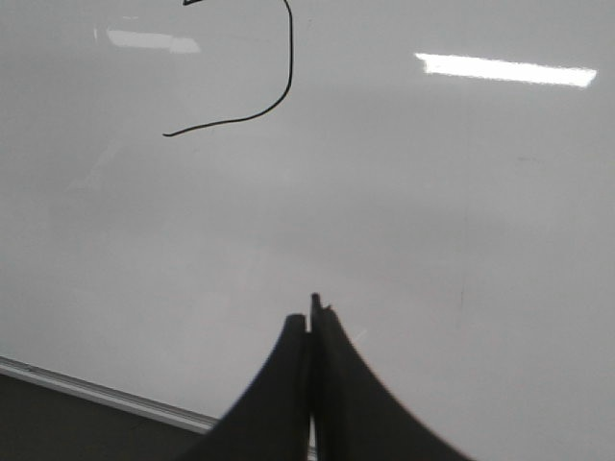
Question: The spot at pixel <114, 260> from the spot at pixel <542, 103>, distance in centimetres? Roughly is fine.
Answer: 32

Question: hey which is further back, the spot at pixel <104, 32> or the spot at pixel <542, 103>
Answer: spot at pixel <104, 32>

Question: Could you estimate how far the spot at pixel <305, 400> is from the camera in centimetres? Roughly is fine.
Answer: 8

